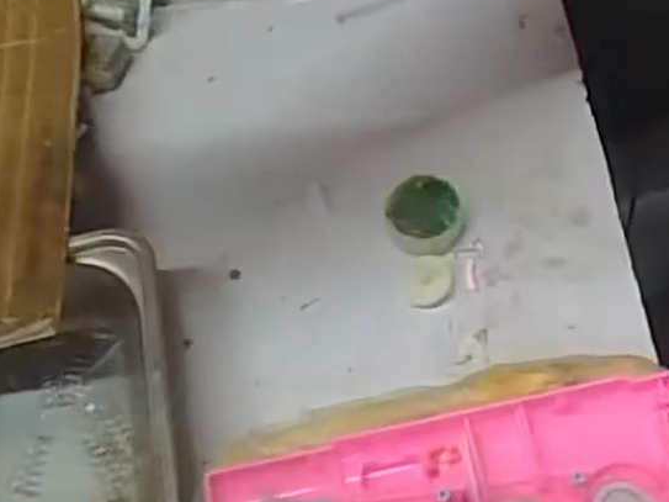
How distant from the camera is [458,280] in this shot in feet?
1.194

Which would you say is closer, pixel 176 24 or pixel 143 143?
pixel 143 143

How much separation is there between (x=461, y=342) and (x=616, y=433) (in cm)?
7.7

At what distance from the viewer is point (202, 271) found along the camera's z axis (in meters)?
0.381

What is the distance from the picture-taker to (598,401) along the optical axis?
29.8 cm

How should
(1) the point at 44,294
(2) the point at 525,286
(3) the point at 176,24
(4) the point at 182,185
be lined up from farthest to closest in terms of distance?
(3) the point at 176,24 > (4) the point at 182,185 > (2) the point at 525,286 > (1) the point at 44,294

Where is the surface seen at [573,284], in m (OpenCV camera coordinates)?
(0.101, 0.014, 0.362)

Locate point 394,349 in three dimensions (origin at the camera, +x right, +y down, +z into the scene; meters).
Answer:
(0.025, 0.040, 0.354)

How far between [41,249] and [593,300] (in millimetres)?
224

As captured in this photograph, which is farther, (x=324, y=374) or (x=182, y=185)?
(x=182, y=185)

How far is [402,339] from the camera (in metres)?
0.356

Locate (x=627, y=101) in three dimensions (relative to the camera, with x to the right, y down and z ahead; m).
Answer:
(0.323, -0.164, 0.924)

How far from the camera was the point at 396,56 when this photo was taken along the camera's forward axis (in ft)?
1.400

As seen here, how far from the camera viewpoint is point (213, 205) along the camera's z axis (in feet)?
1.290

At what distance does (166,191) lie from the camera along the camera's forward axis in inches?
15.71

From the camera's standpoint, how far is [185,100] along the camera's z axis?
42.9 cm

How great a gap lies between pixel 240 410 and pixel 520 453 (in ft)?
0.371

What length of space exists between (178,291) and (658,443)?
0.665 ft

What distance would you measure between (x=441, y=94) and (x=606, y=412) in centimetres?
18.0

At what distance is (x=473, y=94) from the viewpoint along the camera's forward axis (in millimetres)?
412

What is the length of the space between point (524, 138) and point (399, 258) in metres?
0.088

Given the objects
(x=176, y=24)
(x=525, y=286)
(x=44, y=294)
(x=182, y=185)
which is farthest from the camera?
(x=176, y=24)
